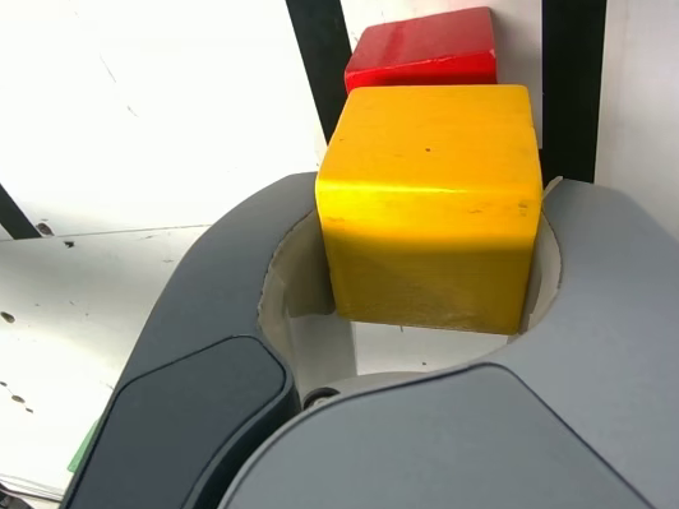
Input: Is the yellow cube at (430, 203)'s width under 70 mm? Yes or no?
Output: Yes
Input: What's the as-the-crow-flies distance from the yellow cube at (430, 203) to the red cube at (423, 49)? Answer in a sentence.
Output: The distance from the yellow cube at (430, 203) to the red cube at (423, 49) is 63 mm.
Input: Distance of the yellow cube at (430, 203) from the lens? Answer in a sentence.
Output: The image puts the yellow cube at (430, 203) at a depth of 90 mm.
